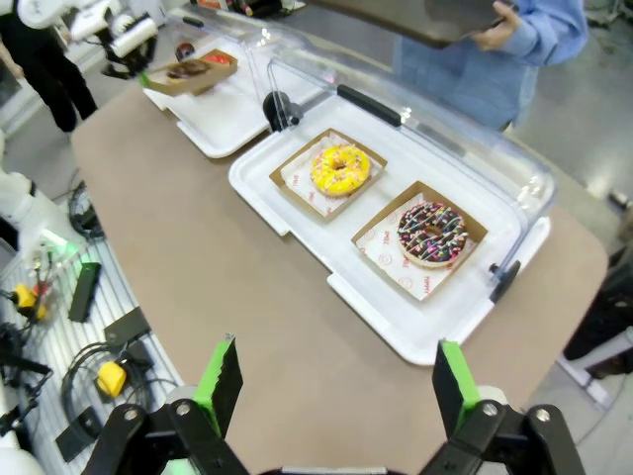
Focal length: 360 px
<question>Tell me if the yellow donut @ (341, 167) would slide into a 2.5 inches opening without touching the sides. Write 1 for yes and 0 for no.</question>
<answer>0</answer>
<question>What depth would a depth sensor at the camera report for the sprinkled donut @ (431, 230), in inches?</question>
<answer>The sprinkled donut @ (431, 230) sits 18.0 inches from the camera.</answer>
